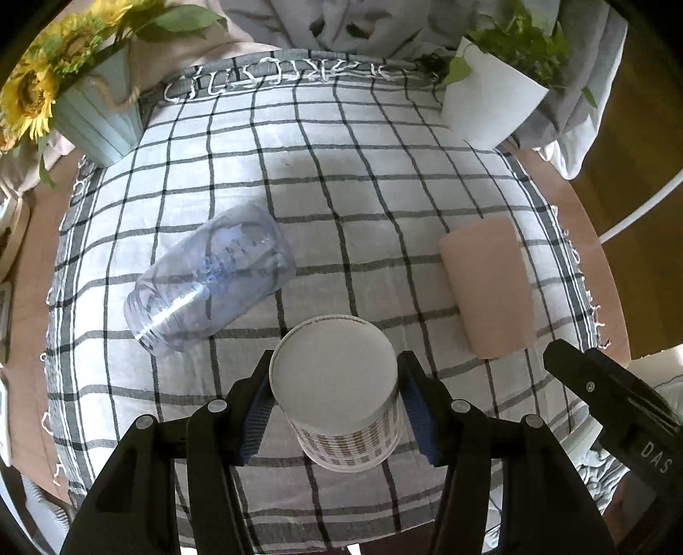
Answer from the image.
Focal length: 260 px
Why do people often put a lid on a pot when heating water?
A lid traps heat and steam, so the water boils faster.
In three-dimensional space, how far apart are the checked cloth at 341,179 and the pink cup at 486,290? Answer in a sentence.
A straight line from the checked cloth at 341,179 to the pink cup at 486,290 would be 173 mm long.
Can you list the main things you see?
Cups, clear container, checked cloth, potted plants
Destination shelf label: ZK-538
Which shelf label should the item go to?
The item should go to the shelf labelled ZK-538.
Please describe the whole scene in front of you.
A wooden table is covered with a white and dark checked cloth that has a fringed edge. A clear bluish container and a pink object lie on it, while my gripper's fingers are on either side of a white patterned cup. Sunflowers in a pale blue pot and a green plant in a white pot stand at the far corners.
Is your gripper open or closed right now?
Partly open, around a cup
